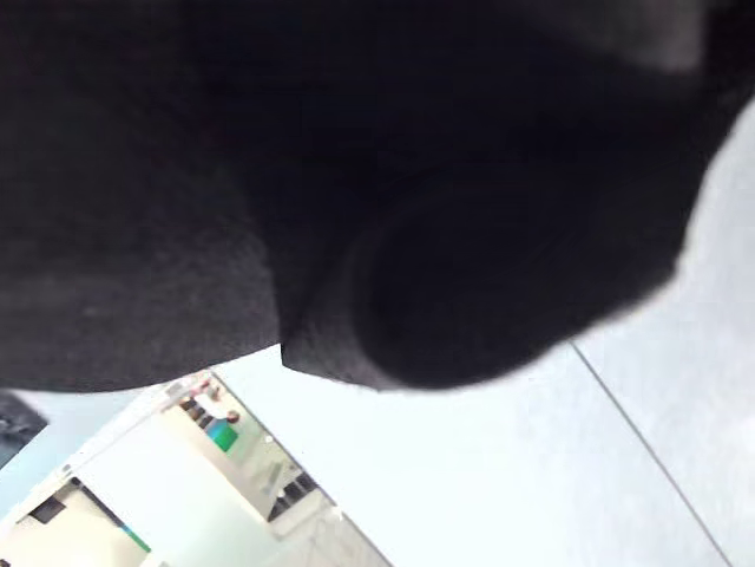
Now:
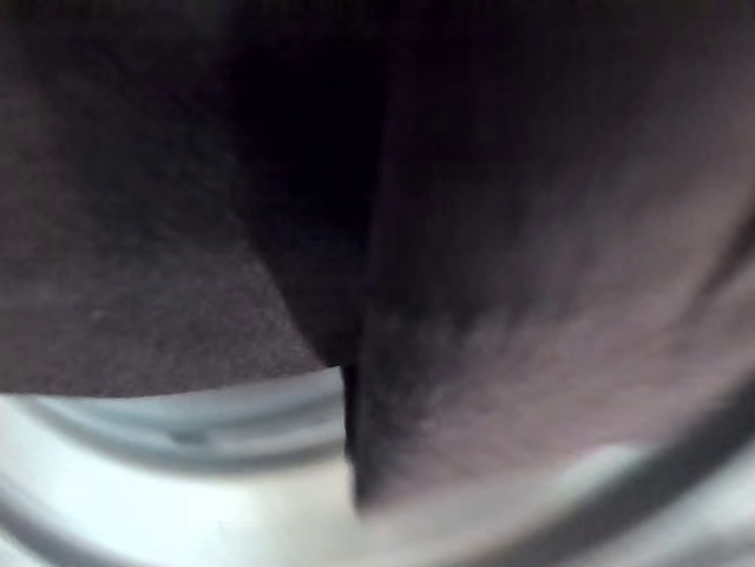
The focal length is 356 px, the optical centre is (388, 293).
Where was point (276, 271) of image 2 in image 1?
moved
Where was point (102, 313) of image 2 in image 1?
on the gripper
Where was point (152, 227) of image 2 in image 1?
on the gripper
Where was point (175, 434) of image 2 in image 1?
out of view
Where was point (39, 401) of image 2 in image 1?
out of view
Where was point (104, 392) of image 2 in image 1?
on the gripper
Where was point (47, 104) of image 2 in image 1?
out of view
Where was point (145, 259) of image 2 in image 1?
on the gripper
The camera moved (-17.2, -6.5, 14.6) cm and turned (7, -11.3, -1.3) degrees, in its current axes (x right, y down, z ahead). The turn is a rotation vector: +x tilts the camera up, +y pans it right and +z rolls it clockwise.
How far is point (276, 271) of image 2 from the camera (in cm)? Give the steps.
Same point in image 1: it moved, so can't triangulate
Depth: about 6.4 cm
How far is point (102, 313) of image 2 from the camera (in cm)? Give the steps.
Same point in image 1: it moves with the camera, so can't triangulate
Depth: about 6.3 cm
